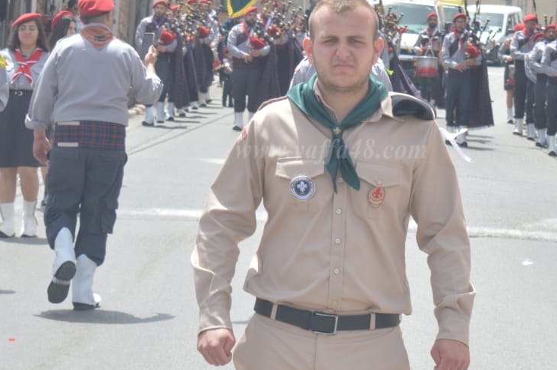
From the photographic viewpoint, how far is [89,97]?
359 inches

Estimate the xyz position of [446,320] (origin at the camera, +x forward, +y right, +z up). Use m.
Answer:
(4.23, 0.49, -0.40)

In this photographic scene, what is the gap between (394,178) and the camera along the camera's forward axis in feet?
13.8

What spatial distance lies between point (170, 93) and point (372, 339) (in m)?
21.1

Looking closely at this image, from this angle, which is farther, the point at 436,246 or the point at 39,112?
the point at 39,112

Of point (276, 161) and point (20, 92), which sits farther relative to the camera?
point (20, 92)

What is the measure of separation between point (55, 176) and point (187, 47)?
17.3m

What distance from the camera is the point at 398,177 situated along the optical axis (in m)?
4.23

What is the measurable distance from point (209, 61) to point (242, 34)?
720cm

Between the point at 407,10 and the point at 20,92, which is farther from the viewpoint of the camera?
the point at 407,10

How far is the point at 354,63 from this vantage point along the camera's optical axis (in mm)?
4222

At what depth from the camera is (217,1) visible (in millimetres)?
54922

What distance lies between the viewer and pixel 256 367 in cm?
420

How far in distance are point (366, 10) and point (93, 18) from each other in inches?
204

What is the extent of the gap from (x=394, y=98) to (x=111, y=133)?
5.09 meters

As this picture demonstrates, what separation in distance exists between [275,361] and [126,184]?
11.9 meters

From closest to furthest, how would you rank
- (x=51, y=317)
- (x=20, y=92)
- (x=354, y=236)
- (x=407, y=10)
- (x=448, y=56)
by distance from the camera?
(x=354, y=236)
(x=51, y=317)
(x=20, y=92)
(x=448, y=56)
(x=407, y=10)

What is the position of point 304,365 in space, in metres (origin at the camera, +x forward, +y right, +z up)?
(4.15, 0.08, -0.52)

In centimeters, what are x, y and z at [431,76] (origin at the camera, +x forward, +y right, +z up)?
(2821, 300, 214)

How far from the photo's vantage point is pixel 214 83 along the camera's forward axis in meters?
40.5

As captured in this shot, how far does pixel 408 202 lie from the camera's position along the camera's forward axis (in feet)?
14.3

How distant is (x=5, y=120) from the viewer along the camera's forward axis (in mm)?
11939

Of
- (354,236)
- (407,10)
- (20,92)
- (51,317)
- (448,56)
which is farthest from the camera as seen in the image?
(407,10)
